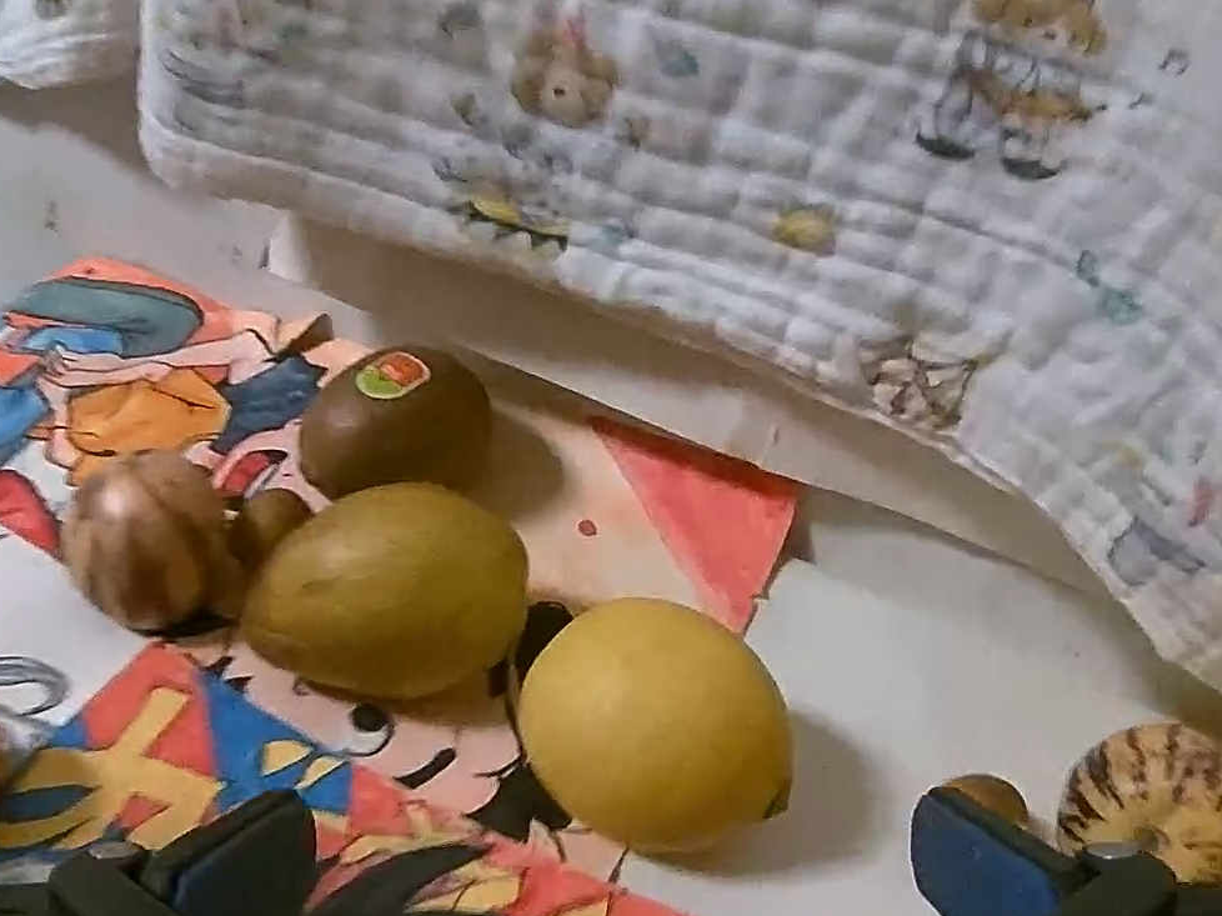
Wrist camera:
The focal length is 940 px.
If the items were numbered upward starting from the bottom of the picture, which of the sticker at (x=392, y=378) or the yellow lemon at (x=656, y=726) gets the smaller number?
the yellow lemon
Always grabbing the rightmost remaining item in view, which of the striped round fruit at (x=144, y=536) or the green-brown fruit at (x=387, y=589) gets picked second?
the striped round fruit
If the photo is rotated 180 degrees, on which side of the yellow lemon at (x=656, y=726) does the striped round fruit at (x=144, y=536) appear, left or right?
right
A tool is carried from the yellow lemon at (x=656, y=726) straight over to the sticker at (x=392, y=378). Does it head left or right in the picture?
left
